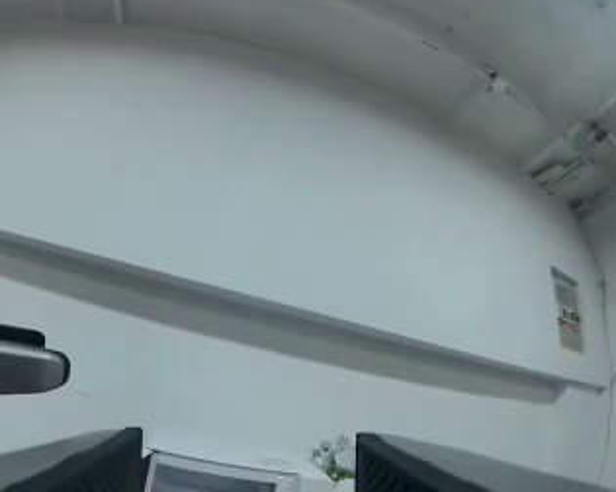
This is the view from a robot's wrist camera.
In camera coordinates, the surface at (x=333, y=295) has a depth of 1.15m.
In the real scene, the surface at (x=210, y=170) and the surface at (x=227, y=176) are separated by 0.08m, point to point.
Relative to the camera, the surface at (x=429, y=118) sits at a depth of 2.07m.
The estimated depth of the surface at (x=32, y=71) from the camera is 1.17m.
A straight line from the surface at (x=347, y=272) to the surface at (x=32, y=71) would be 2.07m long.
